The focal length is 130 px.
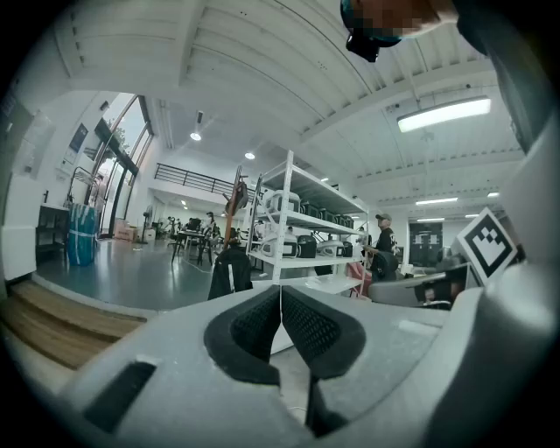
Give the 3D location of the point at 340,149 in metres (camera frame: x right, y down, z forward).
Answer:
(1.126, -1.345, 2.153)

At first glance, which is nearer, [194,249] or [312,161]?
[312,161]

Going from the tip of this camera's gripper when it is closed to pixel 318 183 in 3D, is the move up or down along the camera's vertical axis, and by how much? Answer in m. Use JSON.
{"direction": "up", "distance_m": 0.460}

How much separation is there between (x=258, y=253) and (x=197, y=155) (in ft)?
21.572

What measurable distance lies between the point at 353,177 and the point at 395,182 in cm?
114.8

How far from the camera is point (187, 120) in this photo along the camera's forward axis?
3659mm

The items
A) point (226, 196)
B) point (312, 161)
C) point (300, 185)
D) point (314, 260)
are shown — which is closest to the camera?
point (226, 196)

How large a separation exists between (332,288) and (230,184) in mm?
6503

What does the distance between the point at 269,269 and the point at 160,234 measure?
482.7cm

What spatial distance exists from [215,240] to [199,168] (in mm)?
4293

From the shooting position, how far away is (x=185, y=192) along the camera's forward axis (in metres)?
5.212

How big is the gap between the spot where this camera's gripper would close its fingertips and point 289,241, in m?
1.193

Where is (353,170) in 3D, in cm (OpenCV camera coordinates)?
(172.4, -120.3, 274.7)

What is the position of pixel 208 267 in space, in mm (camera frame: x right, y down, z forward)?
(-1695, 1090, 2836)

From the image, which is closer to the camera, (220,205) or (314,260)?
(314,260)

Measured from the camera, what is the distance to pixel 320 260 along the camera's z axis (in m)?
1.328

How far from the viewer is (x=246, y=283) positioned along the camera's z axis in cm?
79.3

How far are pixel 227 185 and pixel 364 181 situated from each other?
19.617 feet

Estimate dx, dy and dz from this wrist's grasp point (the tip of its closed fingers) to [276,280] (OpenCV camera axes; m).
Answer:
(-0.032, 0.406, 0.870)

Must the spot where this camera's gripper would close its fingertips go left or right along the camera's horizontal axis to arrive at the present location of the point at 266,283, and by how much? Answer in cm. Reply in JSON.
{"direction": "left", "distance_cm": 17.0}

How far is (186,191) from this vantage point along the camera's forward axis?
5236 millimetres

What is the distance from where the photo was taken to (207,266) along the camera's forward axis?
2.894 meters

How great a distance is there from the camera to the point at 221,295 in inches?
26.32

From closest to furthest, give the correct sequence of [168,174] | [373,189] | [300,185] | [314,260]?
[314,260] < [300,185] < [373,189] < [168,174]

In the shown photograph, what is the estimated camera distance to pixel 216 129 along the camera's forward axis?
4263mm

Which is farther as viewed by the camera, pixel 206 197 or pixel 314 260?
pixel 206 197

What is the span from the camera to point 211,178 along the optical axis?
5.883 m
